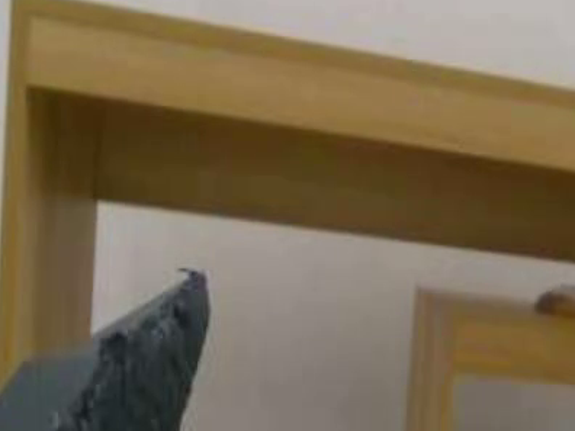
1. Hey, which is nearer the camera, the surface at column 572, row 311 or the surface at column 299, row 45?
The surface at column 299, row 45, it seems.
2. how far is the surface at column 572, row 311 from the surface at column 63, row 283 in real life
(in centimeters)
My estimate is 92 centimeters.
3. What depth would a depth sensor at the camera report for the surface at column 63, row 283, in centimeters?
I'd estimate 128 centimeters.
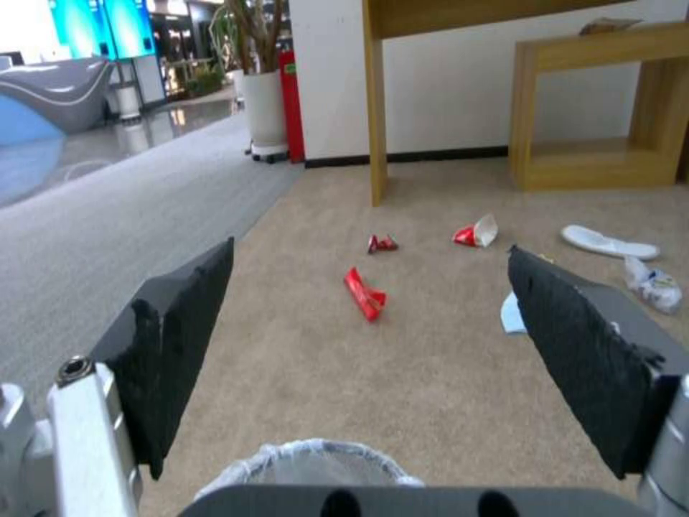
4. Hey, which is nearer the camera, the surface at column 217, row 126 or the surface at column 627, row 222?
The surface at column 627, row 222, it seems.
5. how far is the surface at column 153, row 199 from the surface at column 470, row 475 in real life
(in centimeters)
My estimate is 219 centimeters.
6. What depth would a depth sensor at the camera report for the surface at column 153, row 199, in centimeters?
I'd estimate 218 centimeters.
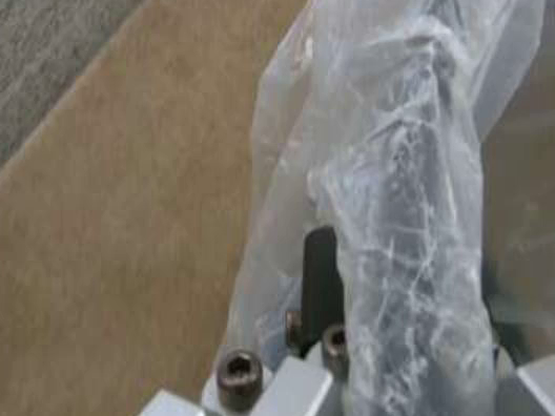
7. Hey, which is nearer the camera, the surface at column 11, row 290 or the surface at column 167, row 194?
The surface at column 11, row 290, it seems.
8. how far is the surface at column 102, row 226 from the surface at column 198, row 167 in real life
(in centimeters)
My estimate is 11 centimeters.
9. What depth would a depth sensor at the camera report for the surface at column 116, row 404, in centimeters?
I'd estimate 46 centimeters.
